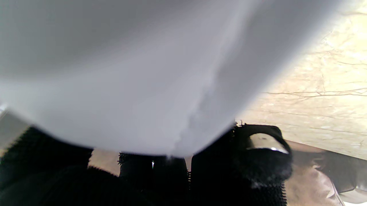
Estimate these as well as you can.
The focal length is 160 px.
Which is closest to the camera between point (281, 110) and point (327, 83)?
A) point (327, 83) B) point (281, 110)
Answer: A) point (327, 83)
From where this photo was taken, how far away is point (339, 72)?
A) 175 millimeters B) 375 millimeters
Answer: A) 175 millimeters
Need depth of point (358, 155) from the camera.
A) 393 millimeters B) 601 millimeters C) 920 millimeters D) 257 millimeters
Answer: A) 393 millimeters
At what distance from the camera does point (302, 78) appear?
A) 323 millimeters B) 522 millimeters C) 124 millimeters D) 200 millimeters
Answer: D) 200 millimeters
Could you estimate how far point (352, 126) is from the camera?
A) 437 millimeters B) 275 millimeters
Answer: B) 275 millimeters
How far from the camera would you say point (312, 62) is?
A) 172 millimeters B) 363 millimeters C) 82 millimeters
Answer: A) 172 millimeters
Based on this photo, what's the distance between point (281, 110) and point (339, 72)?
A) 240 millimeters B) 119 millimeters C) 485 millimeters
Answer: B) 119 millimeters
